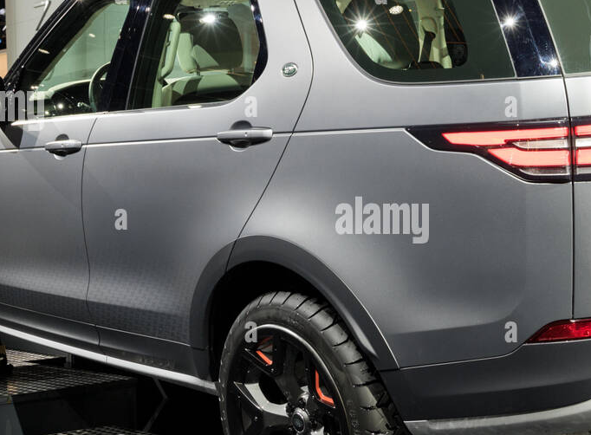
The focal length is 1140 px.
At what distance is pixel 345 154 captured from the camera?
2.93 m

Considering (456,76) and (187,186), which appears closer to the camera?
(456,76)

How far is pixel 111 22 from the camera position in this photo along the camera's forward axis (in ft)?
13.9

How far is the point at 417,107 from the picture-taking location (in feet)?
9.21

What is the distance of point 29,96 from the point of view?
449 cm

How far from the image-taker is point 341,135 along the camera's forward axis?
295 centimetres

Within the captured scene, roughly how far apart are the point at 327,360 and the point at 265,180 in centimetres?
53

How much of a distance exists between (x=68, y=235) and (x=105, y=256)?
27 centimetres

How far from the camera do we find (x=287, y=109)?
3.12 meters

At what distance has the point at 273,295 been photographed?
317 cm

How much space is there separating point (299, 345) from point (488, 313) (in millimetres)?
591

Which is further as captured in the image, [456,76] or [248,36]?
[248,36]

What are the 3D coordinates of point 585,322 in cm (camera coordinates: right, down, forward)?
(67, 24, 261)

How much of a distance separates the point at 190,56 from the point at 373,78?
939 millimetres

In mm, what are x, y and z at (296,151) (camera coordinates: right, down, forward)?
(4, -177, 3060)

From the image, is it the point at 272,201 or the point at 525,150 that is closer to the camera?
the point at 525,150

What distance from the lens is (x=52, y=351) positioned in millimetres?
4371

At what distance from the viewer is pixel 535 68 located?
2634 millimetres

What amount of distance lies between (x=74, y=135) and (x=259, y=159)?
1041 millimetres

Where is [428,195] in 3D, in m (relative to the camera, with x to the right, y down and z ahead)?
(0.32, -0.05, 2.76)

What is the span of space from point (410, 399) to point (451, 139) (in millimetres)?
669
